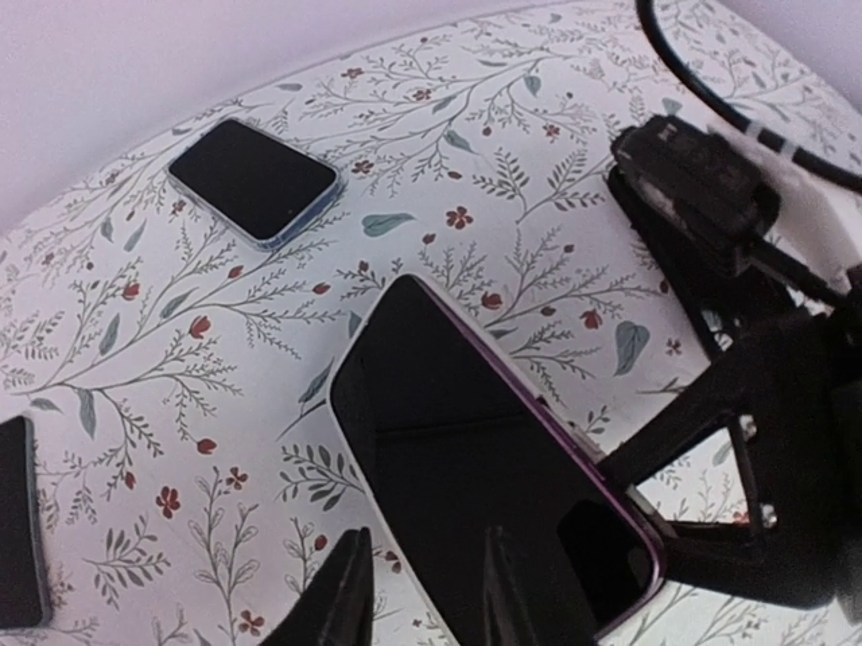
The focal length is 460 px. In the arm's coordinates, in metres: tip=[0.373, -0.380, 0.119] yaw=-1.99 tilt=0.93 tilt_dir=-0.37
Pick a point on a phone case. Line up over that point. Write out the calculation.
Phone case: pixel (633, 505)
Where the gripper would land: (438, 547)
Gap right in the picture ≈ 0.053 m
Gap up in the picture ≈ 0.007 m
Picture right, in the arm's axes = (cos(yaw), sin(yaw)) = (cos(-1.99), sin(-1.99)) = (-0.407, -0.913)
Picture up, in the arm's axes = (-sin(yaw), cos(yaw)) = (0.913, -0.407)
Move = gap right · picture right + gap up · picture up = 0.053 · (-0.407, -0.913) + 0.007 · (0.913, -0.407) = (-0.015, -0.051) m
Target = tip + move = (0.373, -0.380) + (-0.015, -0.051) = (0.358, -0.431) m
Distance to move = √((-0.015)² + (-0.051)²) = 0.053 m
Lined up before moving (within 0.02 m)? 0.053 ≥ 0.02, so no
